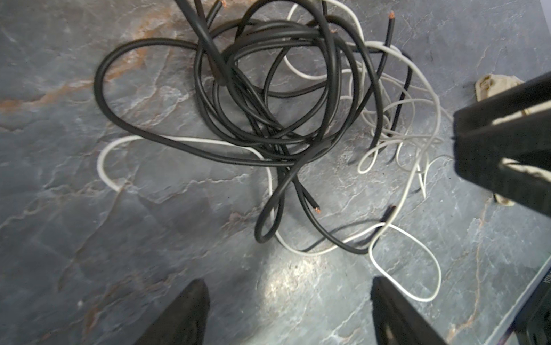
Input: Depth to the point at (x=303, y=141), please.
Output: Roughly 14.1 cm.
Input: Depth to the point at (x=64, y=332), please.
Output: Roughly 10.1 cm.
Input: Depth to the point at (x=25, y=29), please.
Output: Roughly 10.3 cm.
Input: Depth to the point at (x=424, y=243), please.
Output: Roughly 18.8 cm.
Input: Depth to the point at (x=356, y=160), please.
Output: Roughly 16.8 cm.
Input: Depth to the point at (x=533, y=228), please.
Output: Roughly 26.2 cm.
